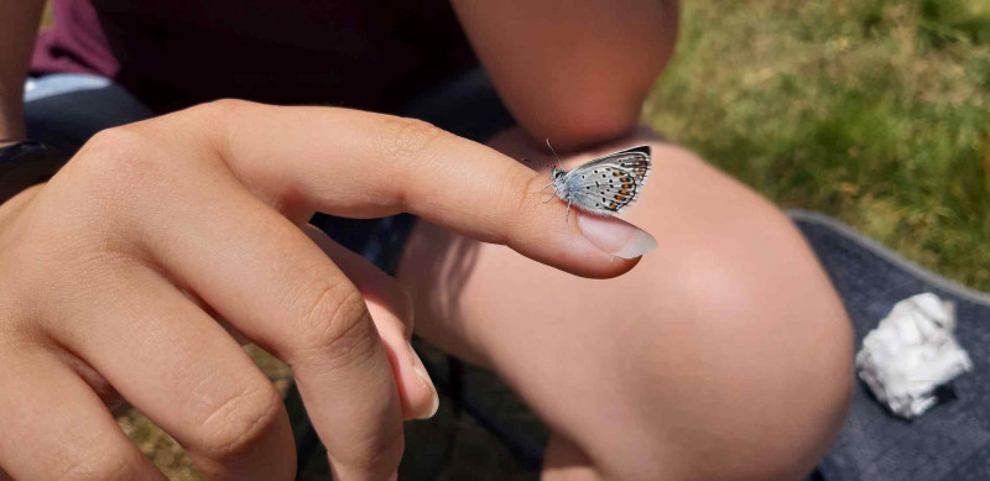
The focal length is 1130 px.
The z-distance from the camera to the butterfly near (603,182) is 167 millimetres.
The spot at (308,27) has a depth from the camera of 225 millimetres.
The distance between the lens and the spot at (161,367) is 145 millimetres.
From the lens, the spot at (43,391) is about 145 millimetres away.
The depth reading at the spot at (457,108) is 238 millimetres.
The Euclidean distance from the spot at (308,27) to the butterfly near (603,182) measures 86 millimetres.
